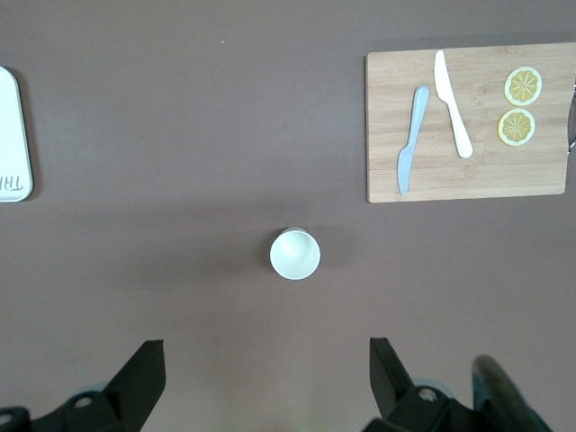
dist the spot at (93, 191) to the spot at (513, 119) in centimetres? About 71.9 centimeters.
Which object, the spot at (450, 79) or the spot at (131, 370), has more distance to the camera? The spot at (450, 79).
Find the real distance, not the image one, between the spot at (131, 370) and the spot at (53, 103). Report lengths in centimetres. About 61.3 centimeters.
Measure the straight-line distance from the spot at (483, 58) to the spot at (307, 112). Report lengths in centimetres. About 29.6 centimeters.
